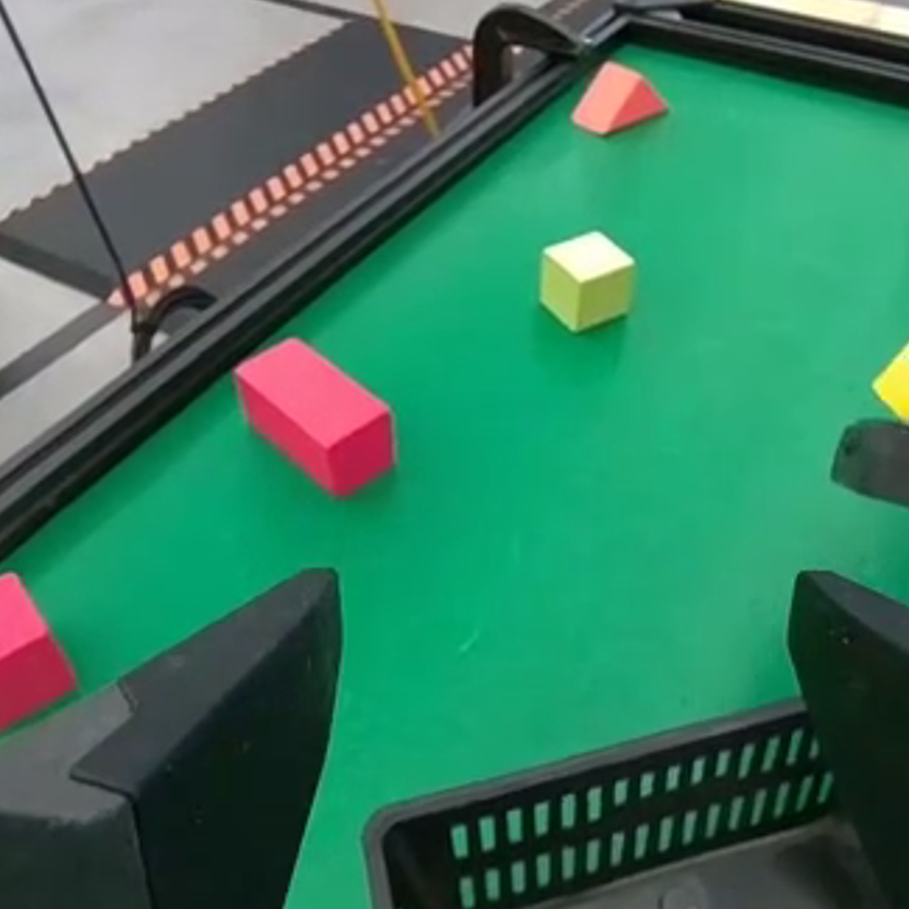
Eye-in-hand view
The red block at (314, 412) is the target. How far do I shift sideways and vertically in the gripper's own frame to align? Move 3.0 inches to the left and 1.7 inches down.
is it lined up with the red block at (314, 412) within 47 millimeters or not nope
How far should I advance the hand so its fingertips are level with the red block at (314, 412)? Roughly 9.1 inches ahead of the tips.
